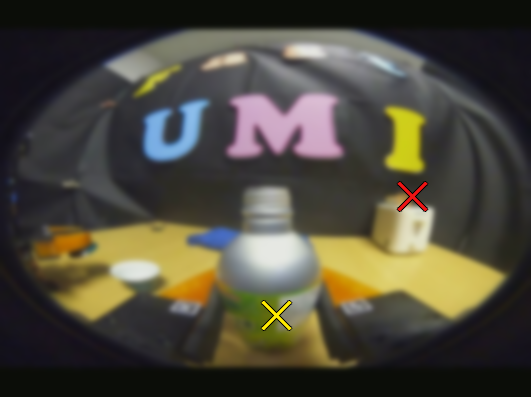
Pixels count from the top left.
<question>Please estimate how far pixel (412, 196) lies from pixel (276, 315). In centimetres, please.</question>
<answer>Around 68.2 centimeters.</answer>
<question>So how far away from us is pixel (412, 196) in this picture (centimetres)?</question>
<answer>Around 49.0 centimeters.</answer>
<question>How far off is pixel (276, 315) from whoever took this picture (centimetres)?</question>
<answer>Around 7.7 centimeters.</answer>
